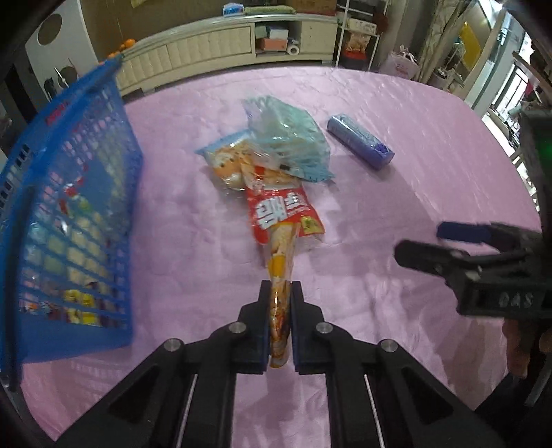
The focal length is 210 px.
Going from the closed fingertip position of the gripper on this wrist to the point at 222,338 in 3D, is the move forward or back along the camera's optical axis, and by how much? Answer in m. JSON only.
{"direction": "back", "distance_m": 0.063}

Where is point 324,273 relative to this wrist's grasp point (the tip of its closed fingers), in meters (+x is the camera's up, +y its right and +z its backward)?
(0.006, 0.031, -0.012)

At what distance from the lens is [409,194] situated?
0.175m

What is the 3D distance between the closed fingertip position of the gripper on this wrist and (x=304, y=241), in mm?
39

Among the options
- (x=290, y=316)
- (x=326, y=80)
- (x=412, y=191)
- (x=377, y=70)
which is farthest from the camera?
(x=377, y=70)

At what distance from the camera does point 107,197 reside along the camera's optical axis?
124 millimetres

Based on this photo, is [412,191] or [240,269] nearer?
[240,269]

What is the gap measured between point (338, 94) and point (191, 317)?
312mm

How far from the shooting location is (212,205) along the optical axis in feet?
0.536

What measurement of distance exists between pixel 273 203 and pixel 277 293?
72 mm

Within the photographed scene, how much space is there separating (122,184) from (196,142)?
8.8cm

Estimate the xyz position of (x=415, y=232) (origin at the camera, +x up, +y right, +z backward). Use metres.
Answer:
(-0.001, 0.118, -0.158)

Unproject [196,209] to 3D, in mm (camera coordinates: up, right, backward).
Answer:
(18, -68, -162)

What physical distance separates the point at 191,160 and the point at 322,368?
198 mm

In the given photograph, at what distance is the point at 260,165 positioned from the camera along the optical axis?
0.531ft

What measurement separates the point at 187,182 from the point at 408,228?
20.0 cm

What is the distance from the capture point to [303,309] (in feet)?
0.294

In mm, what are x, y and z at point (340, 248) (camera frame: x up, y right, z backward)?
(-13, 44, -151)

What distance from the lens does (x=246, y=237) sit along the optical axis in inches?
6.00

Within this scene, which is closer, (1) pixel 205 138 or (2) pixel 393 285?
(2) pixel 393 285

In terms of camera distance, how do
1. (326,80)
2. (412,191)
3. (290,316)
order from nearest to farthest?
(290,316), (412,191), (326,80)

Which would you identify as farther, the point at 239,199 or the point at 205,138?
the point at 205,138

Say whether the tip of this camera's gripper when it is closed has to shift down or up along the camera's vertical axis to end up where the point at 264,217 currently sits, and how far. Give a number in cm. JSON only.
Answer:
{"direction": "up", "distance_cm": 4.4}

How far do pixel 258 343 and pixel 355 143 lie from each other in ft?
0.644

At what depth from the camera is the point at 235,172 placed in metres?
0.163

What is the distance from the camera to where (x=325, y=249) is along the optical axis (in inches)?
5.90

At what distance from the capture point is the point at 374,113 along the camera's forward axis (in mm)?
231
